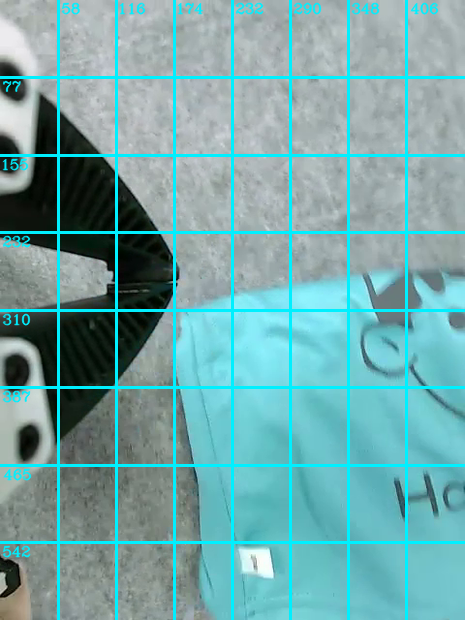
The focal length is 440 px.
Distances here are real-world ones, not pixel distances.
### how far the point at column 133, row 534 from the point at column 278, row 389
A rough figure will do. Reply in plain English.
Roughly 12 cm.

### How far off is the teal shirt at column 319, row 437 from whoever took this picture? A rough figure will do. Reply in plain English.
21 cm or so.

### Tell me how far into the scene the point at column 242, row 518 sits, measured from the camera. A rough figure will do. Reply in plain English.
Estimated at 22 cm.

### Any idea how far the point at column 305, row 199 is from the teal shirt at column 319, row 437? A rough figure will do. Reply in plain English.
Looks like 12 cm.

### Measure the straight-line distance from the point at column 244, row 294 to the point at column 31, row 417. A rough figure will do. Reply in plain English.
Estimated: 15 cm.

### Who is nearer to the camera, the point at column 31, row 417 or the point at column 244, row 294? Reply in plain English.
It's the point at column 31, row 417.

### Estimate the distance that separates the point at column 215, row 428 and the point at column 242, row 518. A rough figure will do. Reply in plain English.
Approximately 5 cm.

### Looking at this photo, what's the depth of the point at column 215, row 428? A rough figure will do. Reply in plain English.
I'd say 22 cm.

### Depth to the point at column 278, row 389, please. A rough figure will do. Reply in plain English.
21 cm from the camera.

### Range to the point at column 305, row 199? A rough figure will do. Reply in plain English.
23 cm or so.

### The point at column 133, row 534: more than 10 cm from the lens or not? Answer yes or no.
Yes

